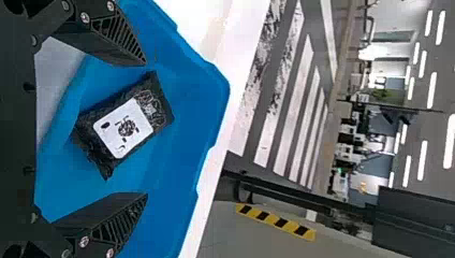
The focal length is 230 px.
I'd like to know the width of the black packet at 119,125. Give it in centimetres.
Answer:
approx. 7.4 cm
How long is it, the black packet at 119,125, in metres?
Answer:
approx. 0.129 m
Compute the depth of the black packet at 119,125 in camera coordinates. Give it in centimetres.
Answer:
approx. 29.4 cm
